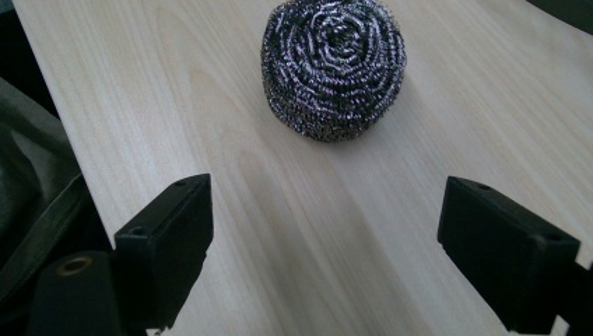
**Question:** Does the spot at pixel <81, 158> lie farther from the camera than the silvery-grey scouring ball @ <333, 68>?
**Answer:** Yes

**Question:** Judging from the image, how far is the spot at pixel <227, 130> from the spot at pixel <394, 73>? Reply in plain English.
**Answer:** I'd say 8.0 centimeters.

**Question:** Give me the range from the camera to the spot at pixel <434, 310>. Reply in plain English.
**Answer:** Its depth is about 13.1 centimeters.

